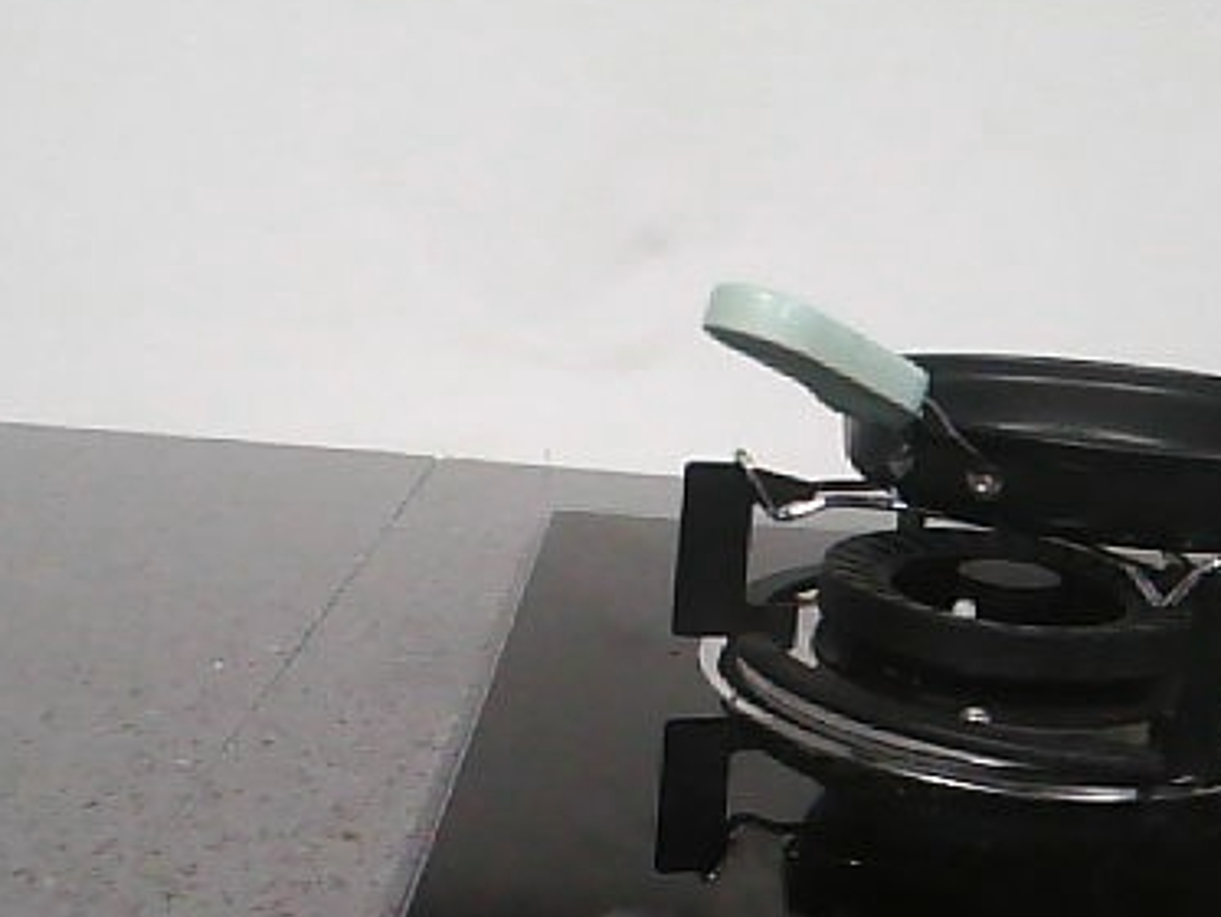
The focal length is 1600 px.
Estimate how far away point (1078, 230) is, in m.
0.70
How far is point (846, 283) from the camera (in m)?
0.70
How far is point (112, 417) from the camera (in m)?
0.72
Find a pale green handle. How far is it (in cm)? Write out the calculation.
Pixel: (856, 374)
Edge pixels: (710, 296), (917, 409)
Size in the image = sqrt((917 - 710)^2 + (409 - 296)^2) = 236 px
Actual size: about 5.6 cm
Depth = focal length * actual size / size in the image = 1600 * 5.6 / 236 = 38.0 cm
